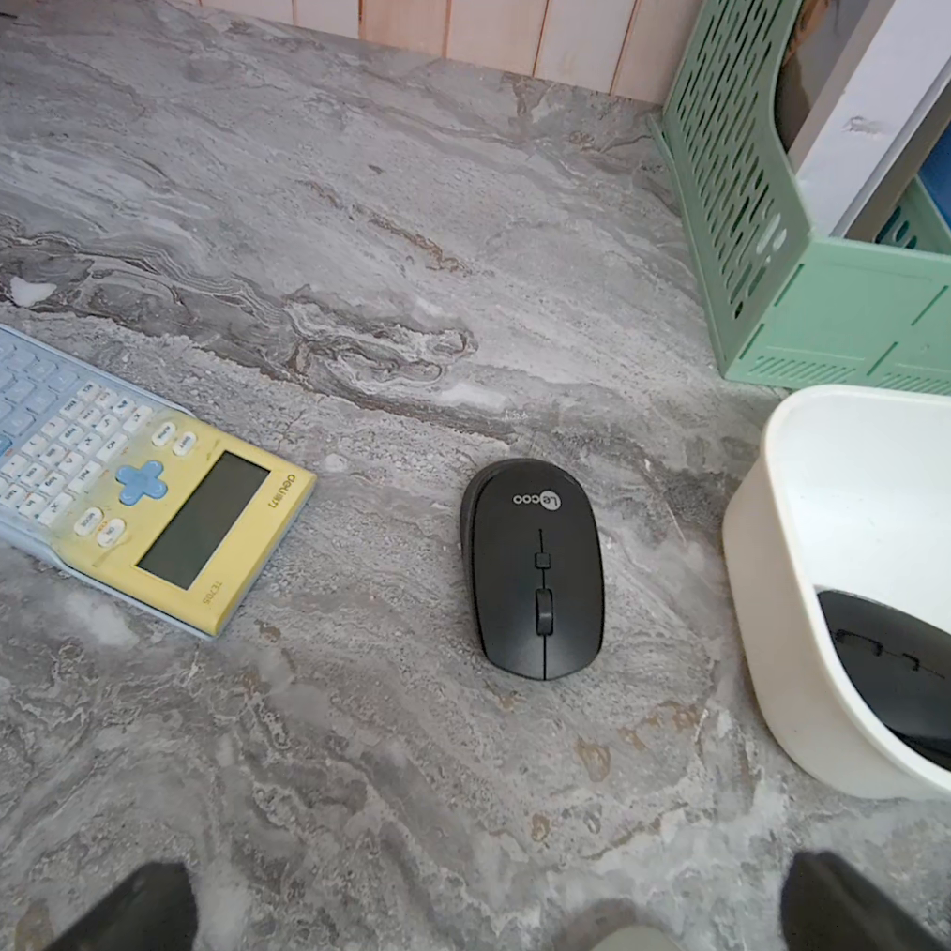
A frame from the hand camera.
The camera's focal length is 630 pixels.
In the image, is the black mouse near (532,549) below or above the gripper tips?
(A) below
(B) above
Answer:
B
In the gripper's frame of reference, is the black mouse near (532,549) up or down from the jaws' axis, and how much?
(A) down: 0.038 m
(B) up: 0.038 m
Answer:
A
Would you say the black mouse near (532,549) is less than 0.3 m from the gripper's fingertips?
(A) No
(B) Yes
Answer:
B
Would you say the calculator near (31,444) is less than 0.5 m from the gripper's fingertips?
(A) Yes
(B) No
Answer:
A
